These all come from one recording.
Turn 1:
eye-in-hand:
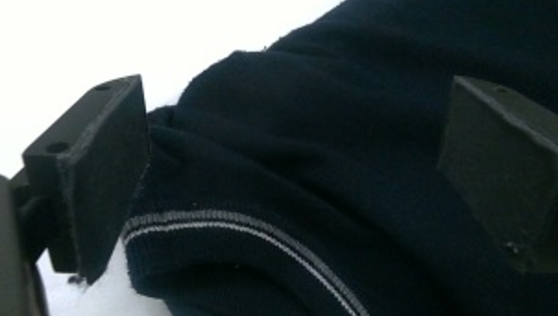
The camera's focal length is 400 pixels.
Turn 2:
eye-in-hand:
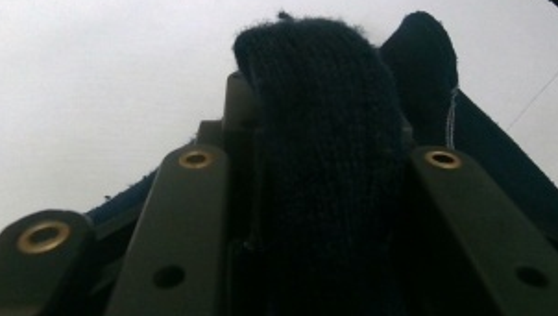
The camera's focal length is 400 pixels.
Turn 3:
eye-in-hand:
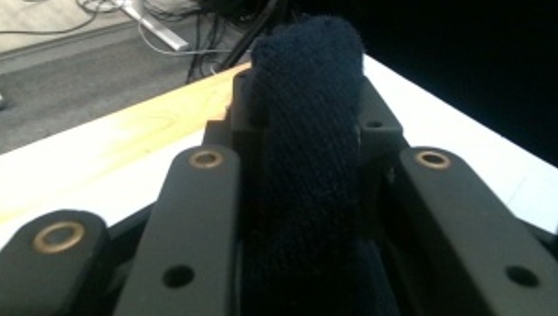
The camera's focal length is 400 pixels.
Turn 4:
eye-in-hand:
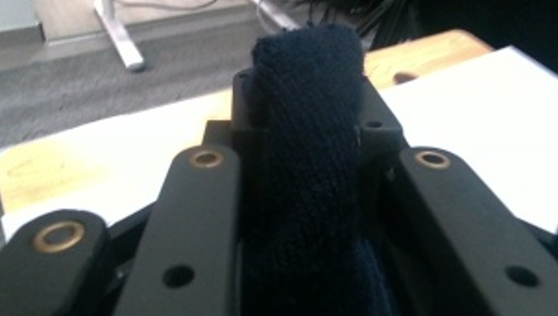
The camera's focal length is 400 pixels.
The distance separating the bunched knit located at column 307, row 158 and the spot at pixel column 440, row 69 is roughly 0.657 metres.
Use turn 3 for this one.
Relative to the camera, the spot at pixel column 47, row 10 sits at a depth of 1.776 metres.
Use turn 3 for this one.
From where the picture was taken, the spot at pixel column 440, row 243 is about 0.064 metres away.
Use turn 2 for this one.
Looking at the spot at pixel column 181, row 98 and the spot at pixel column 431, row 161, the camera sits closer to the spot at pixel column 431, row 161.
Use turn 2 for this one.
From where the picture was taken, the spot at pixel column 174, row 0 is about 0.280 metres away.
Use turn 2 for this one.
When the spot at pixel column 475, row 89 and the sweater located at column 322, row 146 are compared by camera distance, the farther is the spot at pixel column 475, row 89.
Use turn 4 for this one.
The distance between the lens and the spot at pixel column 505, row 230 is 0.063 metres.
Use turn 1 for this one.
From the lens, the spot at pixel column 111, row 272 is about 0.204 metres away.
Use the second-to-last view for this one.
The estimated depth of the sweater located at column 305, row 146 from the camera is 0.084 metres.
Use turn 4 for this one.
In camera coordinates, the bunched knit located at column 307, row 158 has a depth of 0.085 metres.
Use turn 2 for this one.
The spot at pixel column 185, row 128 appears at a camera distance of 0.243 metres.
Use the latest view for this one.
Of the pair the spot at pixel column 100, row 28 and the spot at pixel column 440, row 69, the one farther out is the spot at pixel column 100, row 28.
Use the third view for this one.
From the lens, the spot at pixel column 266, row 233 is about 0.086 metres away.
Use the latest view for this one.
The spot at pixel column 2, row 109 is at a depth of 1.232 metres.
